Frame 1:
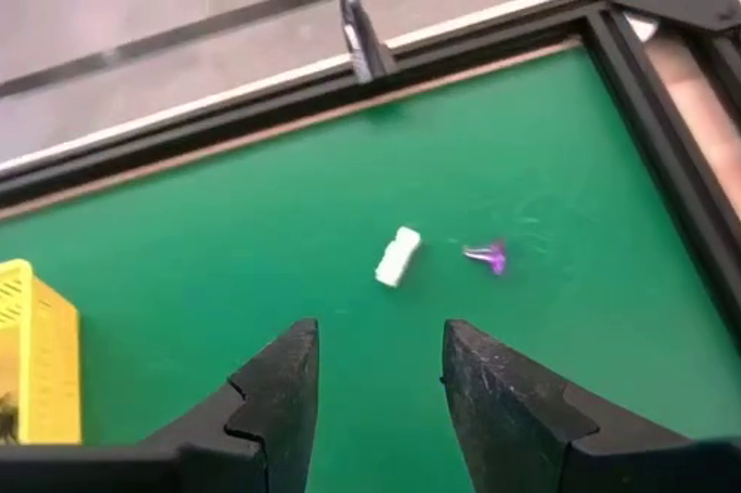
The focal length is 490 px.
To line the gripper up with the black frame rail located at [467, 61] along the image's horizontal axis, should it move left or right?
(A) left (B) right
B
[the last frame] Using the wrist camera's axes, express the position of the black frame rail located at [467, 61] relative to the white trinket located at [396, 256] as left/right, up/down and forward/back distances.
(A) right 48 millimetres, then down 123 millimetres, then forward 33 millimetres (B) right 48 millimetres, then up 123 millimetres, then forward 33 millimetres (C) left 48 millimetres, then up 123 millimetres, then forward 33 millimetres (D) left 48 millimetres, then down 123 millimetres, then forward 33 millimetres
B
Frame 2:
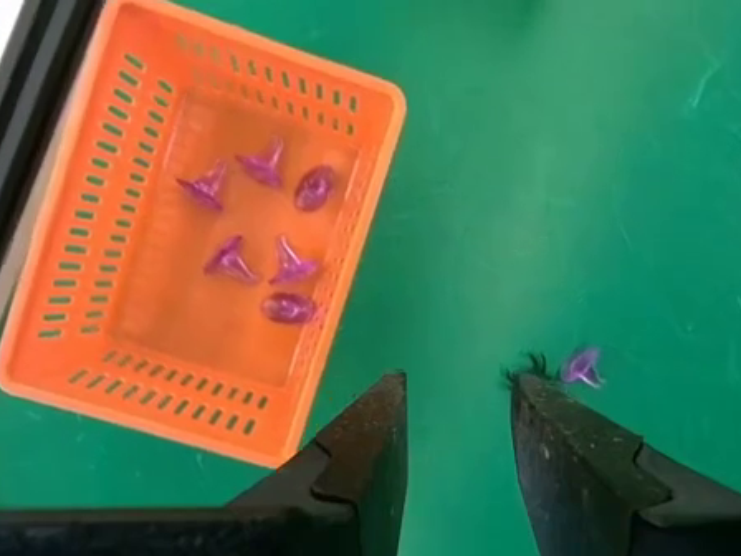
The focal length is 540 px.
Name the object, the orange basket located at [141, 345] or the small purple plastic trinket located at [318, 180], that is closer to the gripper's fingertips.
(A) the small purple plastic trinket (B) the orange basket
A
